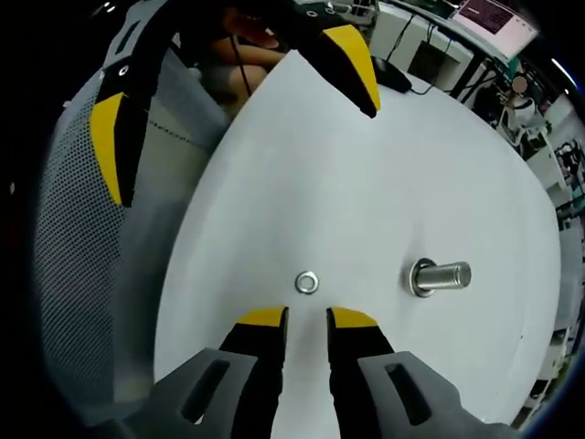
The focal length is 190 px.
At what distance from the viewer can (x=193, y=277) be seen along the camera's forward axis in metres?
0.150

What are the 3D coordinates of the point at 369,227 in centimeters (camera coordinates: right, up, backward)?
(6.4, -0.3, -16.8)

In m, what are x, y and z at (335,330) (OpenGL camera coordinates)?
(0.017, -0.049, -0.079)

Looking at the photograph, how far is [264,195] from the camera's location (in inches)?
6.83

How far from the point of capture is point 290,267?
0.513 feet

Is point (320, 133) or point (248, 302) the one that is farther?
point (320, 133)

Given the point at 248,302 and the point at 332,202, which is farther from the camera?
the point at 332,202

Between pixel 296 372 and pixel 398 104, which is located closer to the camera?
pixel 296 372

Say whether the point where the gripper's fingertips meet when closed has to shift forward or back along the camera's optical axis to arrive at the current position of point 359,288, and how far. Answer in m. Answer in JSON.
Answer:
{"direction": "forward", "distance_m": 0.027}

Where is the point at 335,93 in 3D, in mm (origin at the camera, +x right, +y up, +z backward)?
(49, 179, -221)

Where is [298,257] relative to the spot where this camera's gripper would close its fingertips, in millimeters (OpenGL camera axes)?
(-5, 34, -33)

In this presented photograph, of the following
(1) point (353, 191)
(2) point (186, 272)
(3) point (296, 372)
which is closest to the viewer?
(3) point (296, 372)

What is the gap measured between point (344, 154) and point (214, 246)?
15.6 cm

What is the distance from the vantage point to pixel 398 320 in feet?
0.475

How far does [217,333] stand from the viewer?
13.7cm

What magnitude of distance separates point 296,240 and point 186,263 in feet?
0.337

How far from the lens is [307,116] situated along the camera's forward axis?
0.204 meters

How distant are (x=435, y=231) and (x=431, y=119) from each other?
0.195 metres

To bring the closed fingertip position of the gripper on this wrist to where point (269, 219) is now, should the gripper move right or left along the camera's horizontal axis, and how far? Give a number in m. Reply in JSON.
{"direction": "left", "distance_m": 0.030}

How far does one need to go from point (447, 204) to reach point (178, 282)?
29.8 cm

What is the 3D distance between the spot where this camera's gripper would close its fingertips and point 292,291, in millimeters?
28

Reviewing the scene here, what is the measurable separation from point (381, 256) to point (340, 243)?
4.0 centimetres

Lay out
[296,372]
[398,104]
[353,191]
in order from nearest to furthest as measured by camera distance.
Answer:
1. [296,372]
2. [353,191]
3. [398,104]

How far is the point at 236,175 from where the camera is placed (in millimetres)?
179

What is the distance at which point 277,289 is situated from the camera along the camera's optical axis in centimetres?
15.1

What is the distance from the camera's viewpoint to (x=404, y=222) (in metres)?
0.171

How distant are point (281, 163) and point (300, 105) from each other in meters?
0.094
